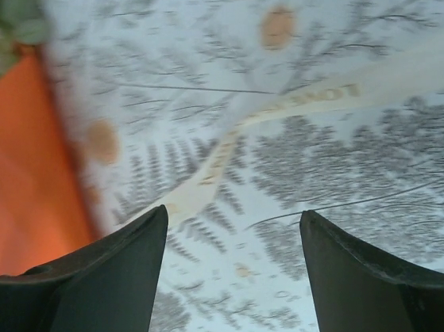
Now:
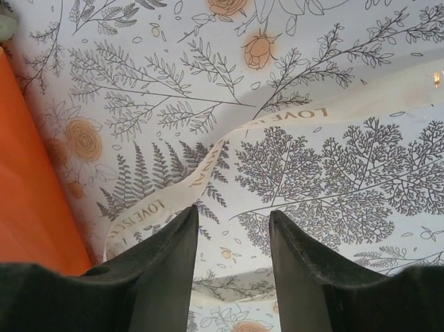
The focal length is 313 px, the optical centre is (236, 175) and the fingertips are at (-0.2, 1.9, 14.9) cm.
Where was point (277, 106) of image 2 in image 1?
[297, 90]
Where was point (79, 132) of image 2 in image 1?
[98, 134]
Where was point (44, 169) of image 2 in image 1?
[61, 170]
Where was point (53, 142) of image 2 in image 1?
[75, 145]
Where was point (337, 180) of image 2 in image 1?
[372, 179]
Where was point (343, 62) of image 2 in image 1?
[375, 30]
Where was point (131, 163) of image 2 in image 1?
[145, 165]
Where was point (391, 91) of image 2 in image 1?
[438, 60]
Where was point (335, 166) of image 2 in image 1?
[369, 162]
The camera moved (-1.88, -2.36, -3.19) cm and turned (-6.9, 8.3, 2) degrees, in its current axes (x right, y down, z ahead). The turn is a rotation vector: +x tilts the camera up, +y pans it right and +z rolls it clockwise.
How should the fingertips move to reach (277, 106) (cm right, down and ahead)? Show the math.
Match in image 1: (297, 90)
Lens distortion: small
Without the rotation = (297, 90) rotated by (6.9, -8.3, -2) degrees = (249, 48)
Parallax in y = 48 - 106 = -58 px
Pixels from centre = 48 - 175 = -127 px
Depth = (focal length · move down - pixels from centre · move ahead) / parallax = (313 · (-2.36) - (-127) · (-3.19)) / (-58) = (-738.68 - 405.13) / (-58) = -1143.81 / (-58) = 19.7 cm
Right of the camera = (x - centre x) · depth / focal length = (277 - 236) · 19.7 / 313 = 2.6 cm
Down from the camera = (y - centre y) · depth / focal length = (106 - 175) · 19.7 / 313 = -4.3 cm
Offset = (right, down, depth) - fingertips = (2.6, -4.3, 19.7) - (-0.2, 1.9, 14.9) = (2.8, -6.2, 4.8) cm
Between the fingers? no
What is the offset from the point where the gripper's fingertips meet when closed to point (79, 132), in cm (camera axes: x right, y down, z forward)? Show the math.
Match in image 1: (98, 134)
Lens distortion: small
Without the rotation = (98, 134) rotated by (6.9, -8.3, -2) degrees = (33, 96)
Parallax in x = 33 - 79 = -46 px
Pixels from centre = 33 - 236 = -203 px
Depth = (focal length · move right - pixels from centre · move ahead) / parallax = (313 · (-1.88) - (-203) · (-3.19)) / (-46) = (-588.44 - 647.57) / (-46) = -1236.01 / (-46) = 26.9 cm
Right of the camera ≈ -13.6 cm
Down from the camera ≈ -3.7 cm
Offset = (right, down, depth) - fingertips = (-13.6, -3.7, 26.9) - (-0.2, 1.9, 14.9) = (-13.4, -5.6, 12.0) cm
Between the fingers? no
